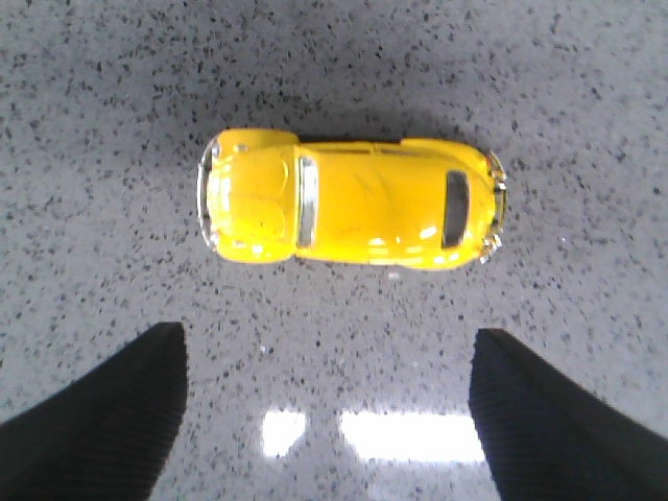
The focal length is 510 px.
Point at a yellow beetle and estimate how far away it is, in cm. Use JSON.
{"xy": [411, 203], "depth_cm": 16.5}
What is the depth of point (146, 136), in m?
0.197
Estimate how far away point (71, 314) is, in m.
0.206
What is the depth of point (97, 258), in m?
0.203
